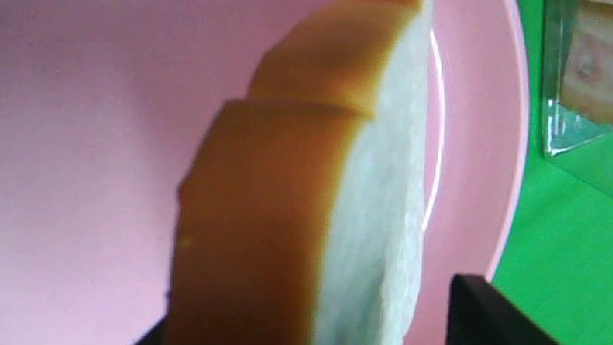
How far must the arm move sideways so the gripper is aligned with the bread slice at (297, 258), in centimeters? left by 0.5
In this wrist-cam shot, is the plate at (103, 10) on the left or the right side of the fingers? left
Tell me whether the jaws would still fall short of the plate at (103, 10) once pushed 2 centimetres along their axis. yep
